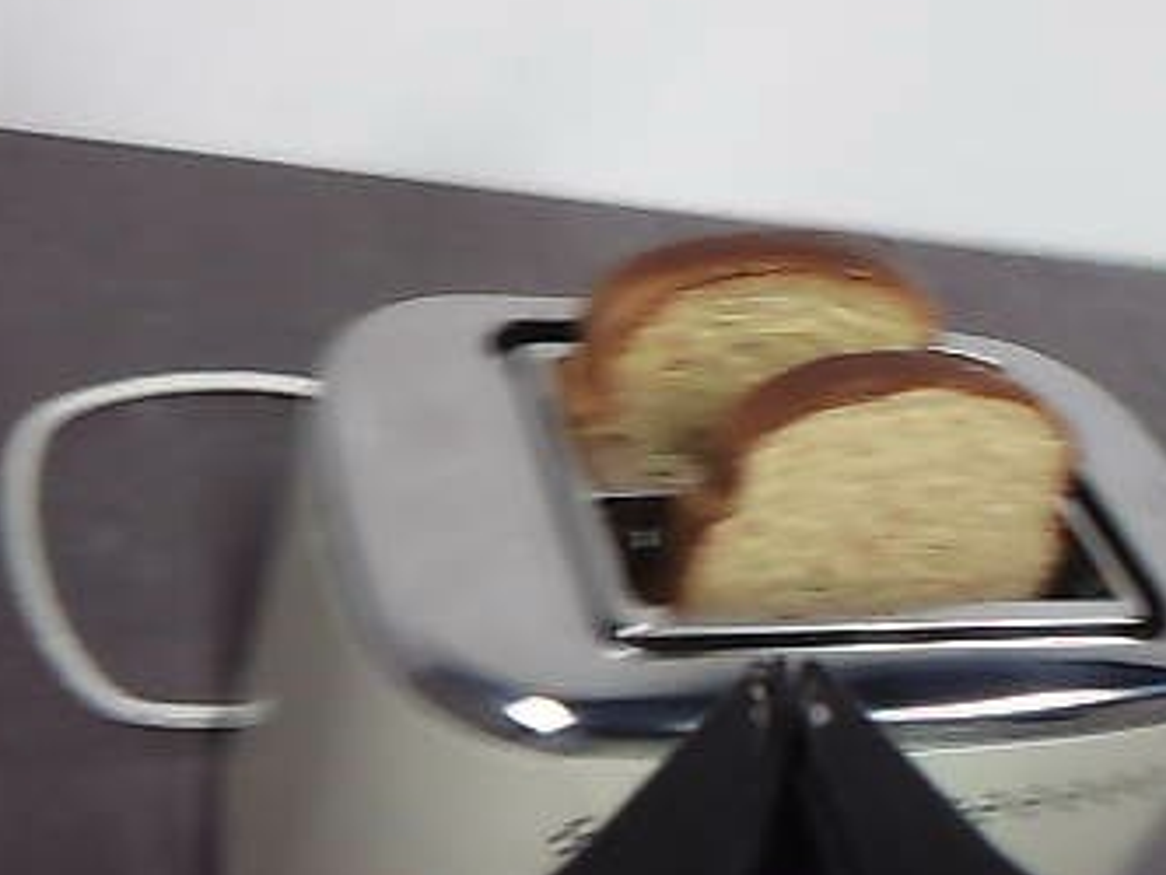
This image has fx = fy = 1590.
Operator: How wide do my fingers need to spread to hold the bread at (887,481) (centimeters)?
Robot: 6.4 cm.
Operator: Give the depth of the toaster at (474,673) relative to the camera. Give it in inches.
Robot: 12.9 in.
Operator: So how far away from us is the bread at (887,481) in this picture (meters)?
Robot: 0.375 m.
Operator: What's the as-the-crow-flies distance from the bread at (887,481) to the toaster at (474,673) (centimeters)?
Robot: 10.7 cm.
